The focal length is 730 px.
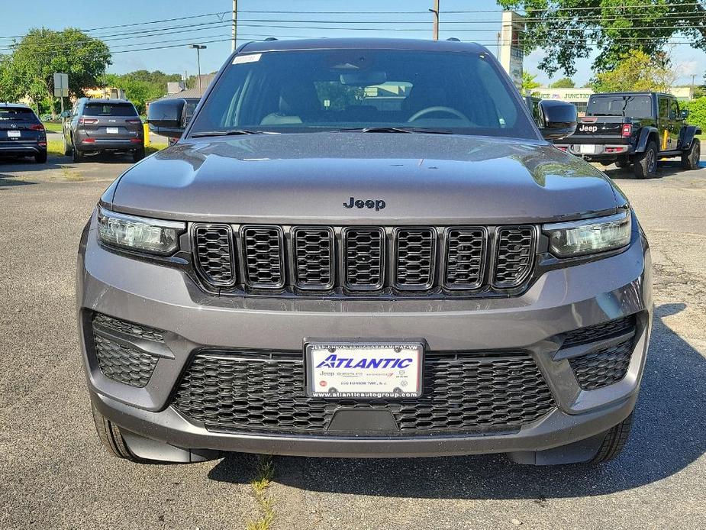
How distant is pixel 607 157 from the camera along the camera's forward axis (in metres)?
15.7

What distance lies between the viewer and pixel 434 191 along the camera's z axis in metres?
2.23

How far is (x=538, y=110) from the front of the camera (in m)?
3.97

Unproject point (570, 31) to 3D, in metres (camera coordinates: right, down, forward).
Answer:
(16.09, -17.25, 53.84)

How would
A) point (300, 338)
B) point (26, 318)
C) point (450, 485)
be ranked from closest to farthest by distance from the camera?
point (300, 338)
point (450, 485)
point (26, 318)

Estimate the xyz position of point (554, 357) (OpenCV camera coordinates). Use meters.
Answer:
(0.61, 0.28, 2.22)

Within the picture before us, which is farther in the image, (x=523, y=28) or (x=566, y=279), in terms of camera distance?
(x=523, y=28)

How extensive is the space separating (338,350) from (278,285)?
275 mm

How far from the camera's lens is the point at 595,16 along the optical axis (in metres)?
53.0

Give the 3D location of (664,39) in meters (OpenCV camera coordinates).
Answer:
(22.07, -15.99, 51.59)

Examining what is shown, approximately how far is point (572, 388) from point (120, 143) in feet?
59.0

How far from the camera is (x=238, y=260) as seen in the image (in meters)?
2.22

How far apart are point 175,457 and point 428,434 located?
0.94 meters

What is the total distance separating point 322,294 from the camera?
2.21 metres

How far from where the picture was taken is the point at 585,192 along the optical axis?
239cm

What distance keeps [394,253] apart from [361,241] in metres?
0.11

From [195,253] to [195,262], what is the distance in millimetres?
29

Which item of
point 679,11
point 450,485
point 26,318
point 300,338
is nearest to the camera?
point 300,338

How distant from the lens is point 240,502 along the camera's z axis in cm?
261

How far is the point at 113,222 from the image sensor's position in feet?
7.85

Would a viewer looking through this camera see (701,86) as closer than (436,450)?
No

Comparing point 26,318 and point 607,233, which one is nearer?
point 607,233

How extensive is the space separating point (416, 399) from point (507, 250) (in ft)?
1.74
